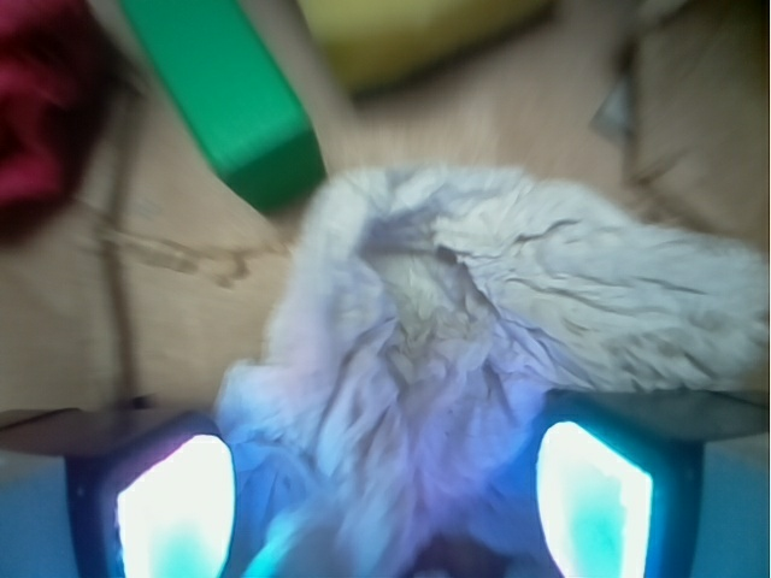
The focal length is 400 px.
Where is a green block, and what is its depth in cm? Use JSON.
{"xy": [242, 111], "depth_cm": 5.2}
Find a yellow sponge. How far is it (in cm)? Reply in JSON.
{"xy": [378, 42], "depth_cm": 6.0}
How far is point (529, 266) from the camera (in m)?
0.07
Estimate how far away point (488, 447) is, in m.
0.07
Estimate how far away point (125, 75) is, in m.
0.08
